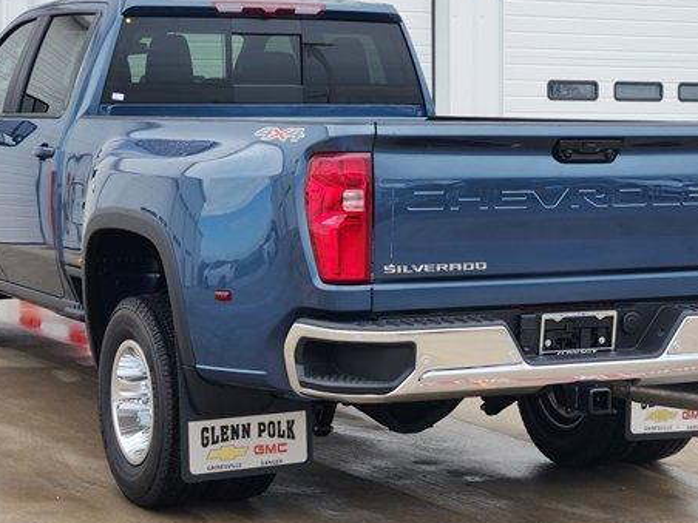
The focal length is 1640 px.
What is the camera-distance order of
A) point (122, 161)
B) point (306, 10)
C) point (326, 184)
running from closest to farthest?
1. point (326, 184)
2. point (122, 161)
3. point (306, 10)

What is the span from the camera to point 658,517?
235 inches

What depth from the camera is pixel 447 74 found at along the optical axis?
14.9 metres

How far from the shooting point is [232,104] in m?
7.13

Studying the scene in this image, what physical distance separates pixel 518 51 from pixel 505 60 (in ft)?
0.64

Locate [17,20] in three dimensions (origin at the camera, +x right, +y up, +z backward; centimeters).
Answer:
(-161, 117, -792)

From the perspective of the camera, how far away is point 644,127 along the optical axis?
546 cm

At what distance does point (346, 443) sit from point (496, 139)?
2338mm

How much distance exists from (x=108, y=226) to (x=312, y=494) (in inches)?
50.0

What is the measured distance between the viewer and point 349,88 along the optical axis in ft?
24.6

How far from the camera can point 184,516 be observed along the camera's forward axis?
5.76 metres

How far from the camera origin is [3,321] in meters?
10.4

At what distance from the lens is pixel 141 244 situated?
6.06 m

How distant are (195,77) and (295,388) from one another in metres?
2.39

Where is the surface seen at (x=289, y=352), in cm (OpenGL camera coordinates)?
(-18, -28, -506)

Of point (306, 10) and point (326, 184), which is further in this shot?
point (306, 10)

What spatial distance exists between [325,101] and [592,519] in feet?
7.90

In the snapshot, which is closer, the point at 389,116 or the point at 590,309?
the point at 590,309

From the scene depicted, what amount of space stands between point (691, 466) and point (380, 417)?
157 cm

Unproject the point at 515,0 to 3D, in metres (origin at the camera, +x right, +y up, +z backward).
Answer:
(1.58, 2.48, -15.53)

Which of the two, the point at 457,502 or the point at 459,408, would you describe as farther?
the point at 459,408

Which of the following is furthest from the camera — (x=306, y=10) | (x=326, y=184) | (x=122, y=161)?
(x=306, y=10)

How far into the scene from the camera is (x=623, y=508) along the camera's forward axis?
6095 millimetres
